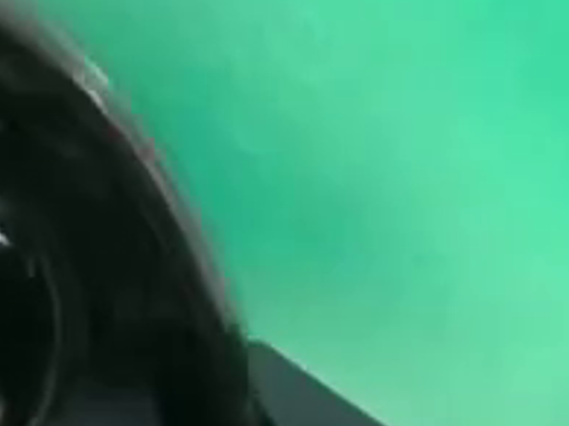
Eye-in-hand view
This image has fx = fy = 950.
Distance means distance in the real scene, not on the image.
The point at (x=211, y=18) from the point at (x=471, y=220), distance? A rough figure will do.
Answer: 6 centimetres.
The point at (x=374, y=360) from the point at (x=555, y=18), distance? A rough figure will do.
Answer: 7 centimetres.
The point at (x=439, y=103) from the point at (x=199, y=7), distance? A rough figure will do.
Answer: 5 centimetres.
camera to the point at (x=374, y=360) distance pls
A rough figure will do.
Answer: 18 centimetres.
